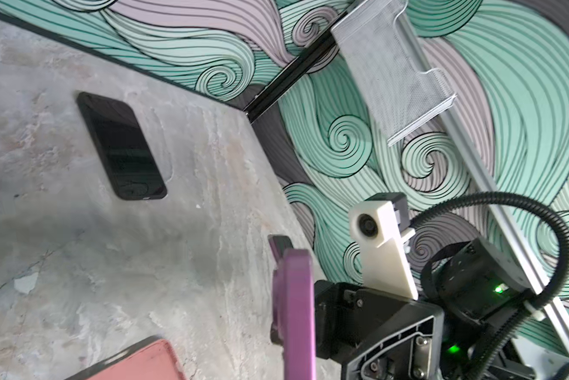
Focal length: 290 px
If this photo were cropped to just its left half, would most of the black phone survive the crop? Answer in JSON.
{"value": "yes"}

Which way should the black phone slide to reach the farther side edge of the photo, left or right? Answer in JSON.
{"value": "right"}

